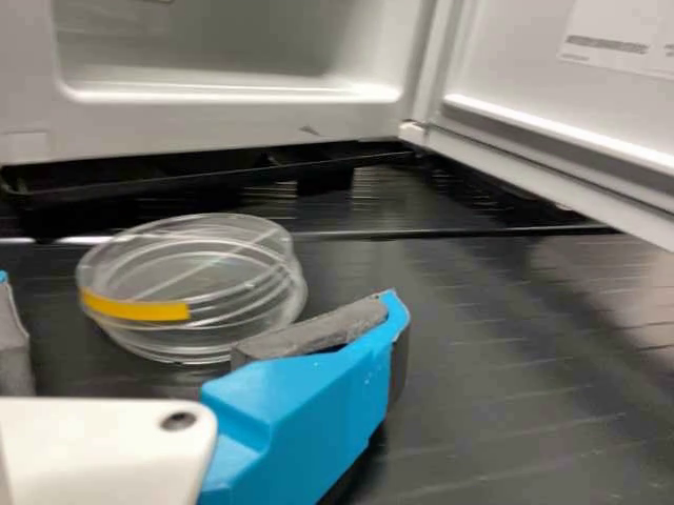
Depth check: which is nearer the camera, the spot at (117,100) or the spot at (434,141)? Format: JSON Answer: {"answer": "spot at (117,100)"}
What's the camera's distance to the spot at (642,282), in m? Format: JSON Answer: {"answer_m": 0.306}
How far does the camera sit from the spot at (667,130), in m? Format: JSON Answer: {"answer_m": 0.248}
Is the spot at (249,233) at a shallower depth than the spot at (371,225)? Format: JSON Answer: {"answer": true}
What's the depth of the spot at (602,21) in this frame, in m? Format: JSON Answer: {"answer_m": 0.270}
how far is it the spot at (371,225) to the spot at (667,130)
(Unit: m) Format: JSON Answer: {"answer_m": 0.180}
